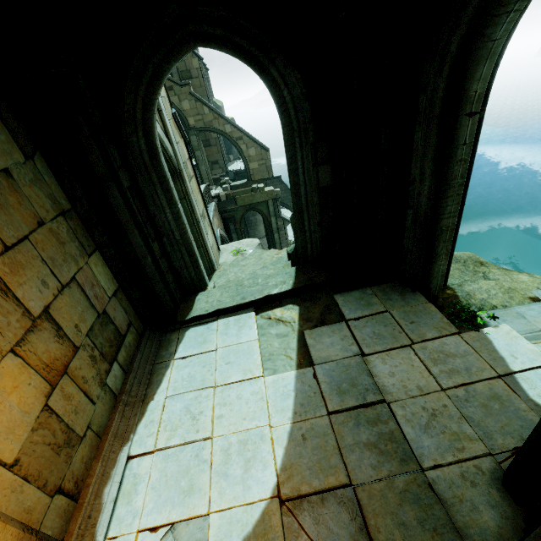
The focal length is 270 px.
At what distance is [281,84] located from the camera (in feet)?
15.0

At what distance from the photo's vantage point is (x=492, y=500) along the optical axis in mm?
2678

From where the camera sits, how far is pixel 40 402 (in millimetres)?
2893

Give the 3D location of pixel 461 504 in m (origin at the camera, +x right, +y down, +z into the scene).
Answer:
(1.90, 2.32, 2.69)

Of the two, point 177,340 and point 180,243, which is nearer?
point 177,340

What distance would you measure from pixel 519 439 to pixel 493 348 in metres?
1.31

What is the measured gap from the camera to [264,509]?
115 inches

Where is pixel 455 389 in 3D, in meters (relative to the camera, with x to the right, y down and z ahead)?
(2.49, 1.60, 3.65)

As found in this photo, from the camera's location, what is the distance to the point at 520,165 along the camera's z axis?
63.7m

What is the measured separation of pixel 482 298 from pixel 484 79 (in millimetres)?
3508

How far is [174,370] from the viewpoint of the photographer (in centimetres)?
477

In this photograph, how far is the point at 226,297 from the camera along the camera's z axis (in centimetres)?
598

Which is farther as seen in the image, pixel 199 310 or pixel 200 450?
pixel 199 310

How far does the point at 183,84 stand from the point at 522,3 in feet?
72.1

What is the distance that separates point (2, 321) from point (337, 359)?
4.16 metres

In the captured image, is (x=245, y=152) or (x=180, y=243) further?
(x=245, y=152)

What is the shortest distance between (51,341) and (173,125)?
827cm

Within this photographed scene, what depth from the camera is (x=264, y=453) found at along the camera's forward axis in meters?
3.38

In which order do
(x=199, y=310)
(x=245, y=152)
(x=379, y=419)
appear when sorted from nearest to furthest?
(x=379, y=419)
(x=199, y=310)
(x=245, y=152)

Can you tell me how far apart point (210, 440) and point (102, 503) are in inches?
52.1

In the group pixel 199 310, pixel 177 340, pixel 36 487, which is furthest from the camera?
pixel 199 310

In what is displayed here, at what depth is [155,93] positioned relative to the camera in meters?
4.57

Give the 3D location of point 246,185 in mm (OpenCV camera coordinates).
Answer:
(-2151, -7587, 24156)
